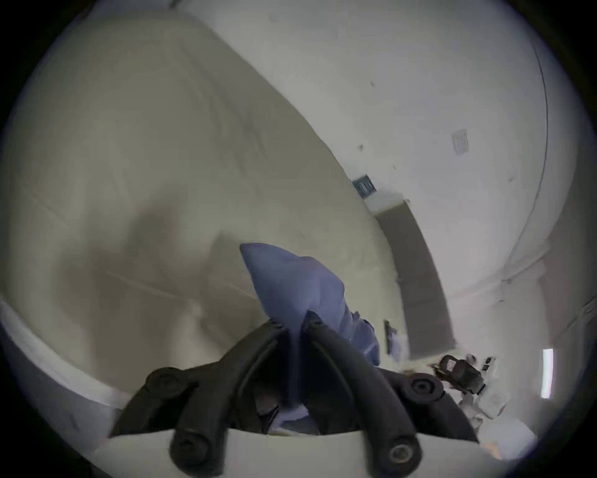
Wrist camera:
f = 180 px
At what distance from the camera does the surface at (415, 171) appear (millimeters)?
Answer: 1112mm.
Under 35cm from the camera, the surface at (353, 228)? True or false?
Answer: False.
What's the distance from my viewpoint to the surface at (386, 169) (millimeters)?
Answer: 1144mm.
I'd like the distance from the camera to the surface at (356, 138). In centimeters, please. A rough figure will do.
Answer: 99cm.
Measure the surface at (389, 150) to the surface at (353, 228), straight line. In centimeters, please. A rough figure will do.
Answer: 79cm.
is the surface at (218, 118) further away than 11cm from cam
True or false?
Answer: True.
